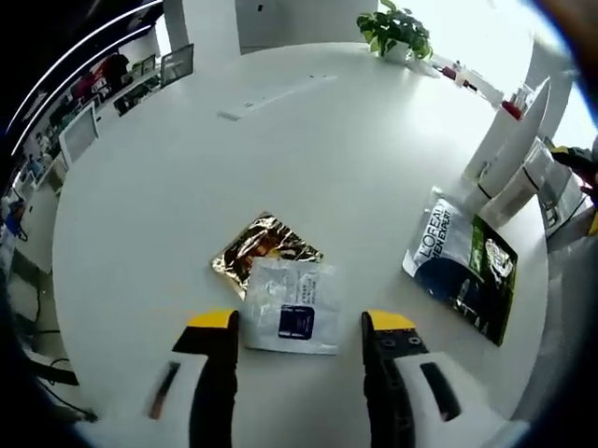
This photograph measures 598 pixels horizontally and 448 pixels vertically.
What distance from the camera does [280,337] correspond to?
0.366ft

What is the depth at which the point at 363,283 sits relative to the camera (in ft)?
0.43

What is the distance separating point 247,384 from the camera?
9.4 centimetres

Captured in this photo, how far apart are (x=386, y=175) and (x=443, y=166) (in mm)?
99

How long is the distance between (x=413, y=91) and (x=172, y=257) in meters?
0.57

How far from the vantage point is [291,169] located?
7.40 inches

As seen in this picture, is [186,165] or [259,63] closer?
[186,165]

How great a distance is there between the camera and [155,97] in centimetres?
41.2

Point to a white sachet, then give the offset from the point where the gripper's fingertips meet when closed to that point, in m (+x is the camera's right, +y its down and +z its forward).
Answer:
(291, 306), offset (-0.005, 0.004, -0.002)

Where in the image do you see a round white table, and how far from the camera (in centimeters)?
[280,140], 21.4 centimeters

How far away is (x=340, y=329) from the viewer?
0.377 ft

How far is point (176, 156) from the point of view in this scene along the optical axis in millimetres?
211

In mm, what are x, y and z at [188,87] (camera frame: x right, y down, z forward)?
(-334, -399, 397)

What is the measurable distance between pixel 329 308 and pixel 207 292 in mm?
88

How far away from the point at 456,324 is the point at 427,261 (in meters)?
0.06

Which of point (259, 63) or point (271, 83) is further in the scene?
point (259, 63)

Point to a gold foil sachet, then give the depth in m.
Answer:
[259, 247], 0.143 m

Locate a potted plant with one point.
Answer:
(395,33)

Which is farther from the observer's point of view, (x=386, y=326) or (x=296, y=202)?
(x=296, y=202)

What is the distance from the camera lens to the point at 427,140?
228mm

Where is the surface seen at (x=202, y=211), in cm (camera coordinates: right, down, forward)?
(-9.2, -1.2, 16.4)
